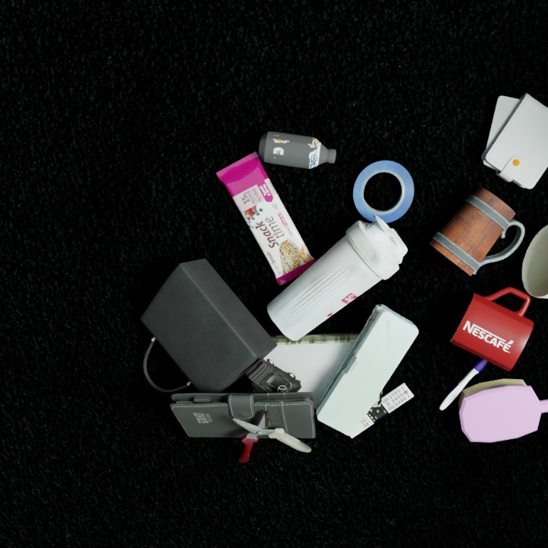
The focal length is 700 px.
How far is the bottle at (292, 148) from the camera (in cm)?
101.9
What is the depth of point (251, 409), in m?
1.056
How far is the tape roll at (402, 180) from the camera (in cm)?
104.7
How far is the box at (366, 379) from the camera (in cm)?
104.7
